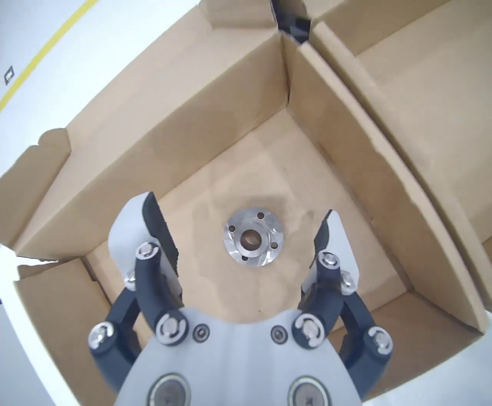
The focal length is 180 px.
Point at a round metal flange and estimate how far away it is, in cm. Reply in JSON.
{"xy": [253, 240], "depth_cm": 16.0}
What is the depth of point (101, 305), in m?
0.201
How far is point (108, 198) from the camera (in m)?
0.163
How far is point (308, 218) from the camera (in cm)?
16.8
